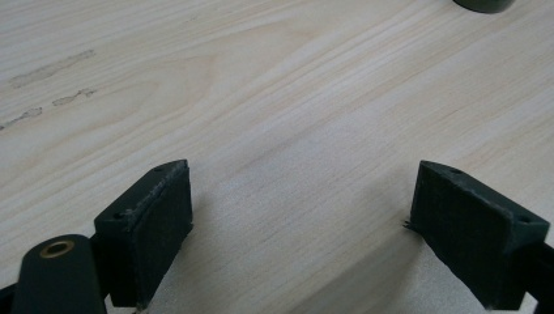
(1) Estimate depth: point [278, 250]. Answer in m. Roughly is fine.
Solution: 0.10 m.
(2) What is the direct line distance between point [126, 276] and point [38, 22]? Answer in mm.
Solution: Approximately 173 mm.
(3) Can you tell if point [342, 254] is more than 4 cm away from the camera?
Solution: yes
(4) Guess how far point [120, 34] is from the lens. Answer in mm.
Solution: It's 155 mm away.
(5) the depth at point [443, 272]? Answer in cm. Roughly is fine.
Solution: 8 cm from the camera.
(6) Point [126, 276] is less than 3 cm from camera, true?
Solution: no
